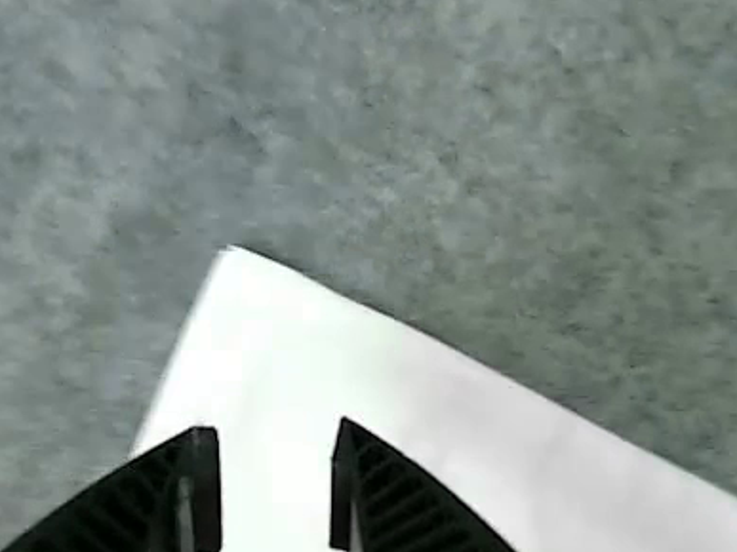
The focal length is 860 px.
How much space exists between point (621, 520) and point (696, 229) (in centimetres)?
7.9

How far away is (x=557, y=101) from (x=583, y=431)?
0.281ft

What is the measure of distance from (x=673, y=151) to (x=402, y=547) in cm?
16.8

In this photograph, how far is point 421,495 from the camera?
0.110m

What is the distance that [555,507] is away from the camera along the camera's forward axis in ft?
0.785

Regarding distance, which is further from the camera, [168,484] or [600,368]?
[600,368]

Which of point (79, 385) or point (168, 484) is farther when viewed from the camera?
point (79, 385)

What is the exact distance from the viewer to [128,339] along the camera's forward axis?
20.6 cm

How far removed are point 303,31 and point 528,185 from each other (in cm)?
6.9

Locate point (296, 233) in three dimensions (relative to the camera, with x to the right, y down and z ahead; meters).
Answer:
(-0.018, -0.011, 0.216)

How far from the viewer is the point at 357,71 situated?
218mm

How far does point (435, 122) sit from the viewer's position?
0.223 meters

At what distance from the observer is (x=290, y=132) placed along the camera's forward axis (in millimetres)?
215

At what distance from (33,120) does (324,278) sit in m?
0.080

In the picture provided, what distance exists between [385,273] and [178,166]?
0.192ft

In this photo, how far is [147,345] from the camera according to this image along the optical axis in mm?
207

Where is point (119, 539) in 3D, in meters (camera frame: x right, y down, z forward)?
(-0.030, 0.032, 0.100)

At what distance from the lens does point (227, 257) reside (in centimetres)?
21.2

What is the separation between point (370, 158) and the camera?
8.66 inches

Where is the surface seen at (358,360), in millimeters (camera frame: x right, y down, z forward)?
(-2, 22, 222)
